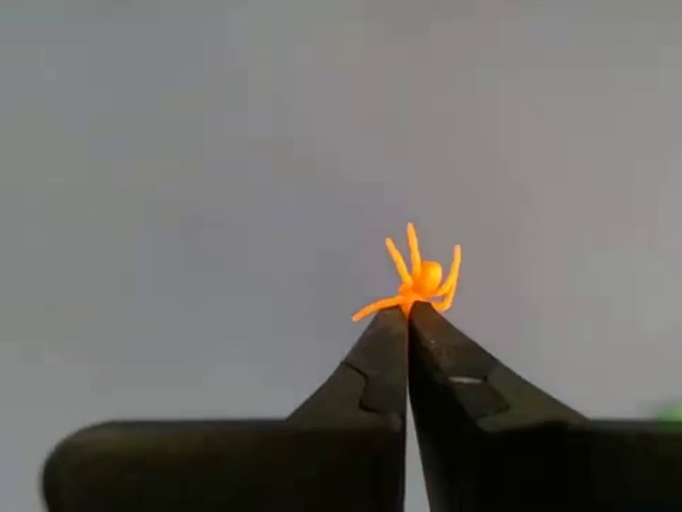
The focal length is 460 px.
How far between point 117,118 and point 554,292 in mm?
151

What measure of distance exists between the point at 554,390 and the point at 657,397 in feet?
0.158

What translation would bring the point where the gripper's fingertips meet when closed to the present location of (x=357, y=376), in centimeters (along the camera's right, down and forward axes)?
(-1.3, 0.0, -3.9)

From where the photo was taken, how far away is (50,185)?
0.422ft

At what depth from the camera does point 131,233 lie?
0.134 meters

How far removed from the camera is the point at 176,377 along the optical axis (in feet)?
0.473

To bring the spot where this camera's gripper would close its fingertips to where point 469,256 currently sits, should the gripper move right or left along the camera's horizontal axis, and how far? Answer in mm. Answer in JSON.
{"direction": "right", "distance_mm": 28}

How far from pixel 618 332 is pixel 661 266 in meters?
0.029

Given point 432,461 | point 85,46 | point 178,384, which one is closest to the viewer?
point 432,461

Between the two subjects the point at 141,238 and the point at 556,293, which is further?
the point at 556,293

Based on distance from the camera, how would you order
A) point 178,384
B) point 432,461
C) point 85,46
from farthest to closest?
point 178,384 > point 85,46 > point 432,461

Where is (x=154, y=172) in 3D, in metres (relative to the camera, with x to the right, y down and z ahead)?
(-0.053, -0.024, 0.132)

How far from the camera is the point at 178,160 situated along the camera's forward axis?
0.436 ft

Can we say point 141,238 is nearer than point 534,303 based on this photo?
Yes

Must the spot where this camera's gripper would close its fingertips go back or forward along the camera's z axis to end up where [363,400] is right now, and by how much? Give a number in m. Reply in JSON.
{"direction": "back", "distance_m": 0.046}

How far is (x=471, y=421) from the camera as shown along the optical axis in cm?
6.3

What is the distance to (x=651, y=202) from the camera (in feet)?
0.530

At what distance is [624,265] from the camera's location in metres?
0.164

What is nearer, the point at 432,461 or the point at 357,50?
the point at 432,461

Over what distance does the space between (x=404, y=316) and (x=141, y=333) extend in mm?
85

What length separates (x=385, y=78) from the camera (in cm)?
13.8

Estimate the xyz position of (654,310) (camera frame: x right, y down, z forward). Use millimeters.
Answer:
(120, 21, 170)

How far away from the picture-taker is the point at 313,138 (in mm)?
138

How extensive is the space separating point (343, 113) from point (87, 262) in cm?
8.6

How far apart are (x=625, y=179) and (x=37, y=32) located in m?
0.186

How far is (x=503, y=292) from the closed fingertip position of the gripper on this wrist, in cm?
6.5

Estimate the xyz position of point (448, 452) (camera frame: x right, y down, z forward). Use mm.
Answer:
(18, 32, 75)
